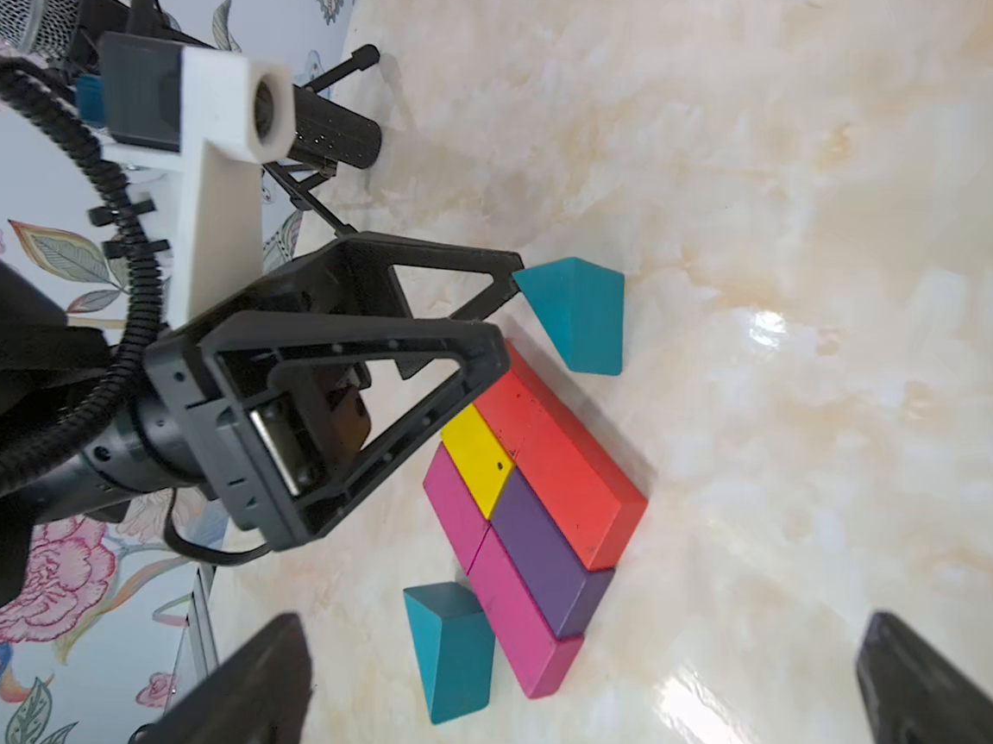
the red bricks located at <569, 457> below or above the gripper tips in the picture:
above
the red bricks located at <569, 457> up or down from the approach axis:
down
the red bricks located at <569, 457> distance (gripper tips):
13 centimetres
